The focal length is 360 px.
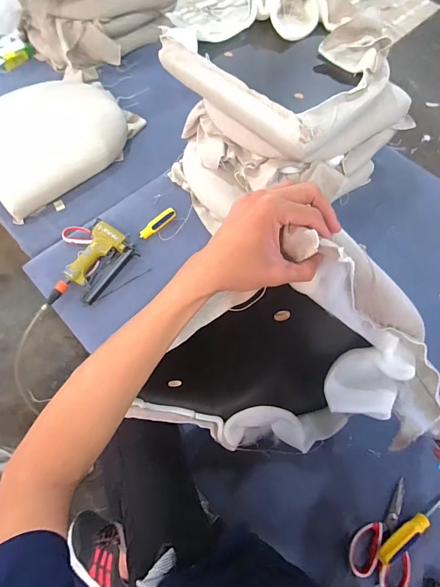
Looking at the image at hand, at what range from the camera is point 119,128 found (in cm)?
110.6

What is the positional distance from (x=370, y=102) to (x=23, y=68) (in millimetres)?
1258

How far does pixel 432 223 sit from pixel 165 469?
0.911m

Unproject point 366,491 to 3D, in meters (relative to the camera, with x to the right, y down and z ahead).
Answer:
(0.288, 0.387, 0.691)

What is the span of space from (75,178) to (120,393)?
90.9cm

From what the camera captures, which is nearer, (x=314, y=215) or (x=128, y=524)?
(x=314, y=215)

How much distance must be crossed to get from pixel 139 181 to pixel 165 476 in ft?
2.621

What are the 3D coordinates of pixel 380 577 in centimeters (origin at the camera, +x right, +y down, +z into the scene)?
(28.1, 49.7, 61.8)

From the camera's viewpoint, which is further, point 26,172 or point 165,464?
point 26,172

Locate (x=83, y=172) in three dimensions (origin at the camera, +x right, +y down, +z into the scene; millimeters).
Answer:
(-399, -356, 1054)

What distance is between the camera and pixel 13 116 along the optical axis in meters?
1.056

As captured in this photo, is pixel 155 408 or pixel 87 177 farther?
pixel 87 177

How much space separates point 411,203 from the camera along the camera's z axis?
1000 millimetres

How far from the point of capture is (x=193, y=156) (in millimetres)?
1001

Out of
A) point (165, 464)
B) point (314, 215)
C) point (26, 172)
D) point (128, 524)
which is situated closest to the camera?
point (314, 215)

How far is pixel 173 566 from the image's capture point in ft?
1.675

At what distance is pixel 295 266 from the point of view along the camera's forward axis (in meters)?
0.327

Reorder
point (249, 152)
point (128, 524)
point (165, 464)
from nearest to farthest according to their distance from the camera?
1. point (128, 524)
2. point (165, 464)
3. point (249, 152)

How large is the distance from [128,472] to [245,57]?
0.949m

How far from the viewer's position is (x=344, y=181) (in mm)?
838

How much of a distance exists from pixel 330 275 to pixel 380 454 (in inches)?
21.03

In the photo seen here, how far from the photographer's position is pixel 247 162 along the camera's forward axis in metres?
0.867

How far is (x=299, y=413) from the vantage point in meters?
0.703
